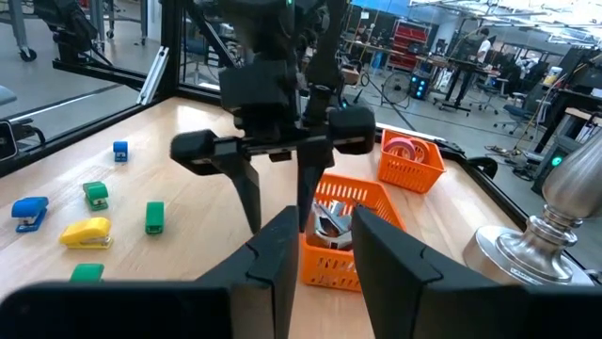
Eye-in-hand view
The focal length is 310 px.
Depth check: which is nearer the camera, the spot at (586,129) or the spot at (105,195)? the spot at (105,195)
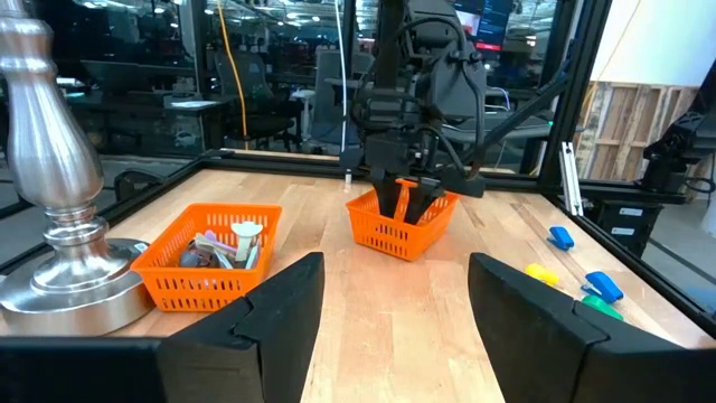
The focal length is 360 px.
Depth check: which is nearer the camera, the spot at (405,322) or the spot at (436,368)? the spot at (436,368)
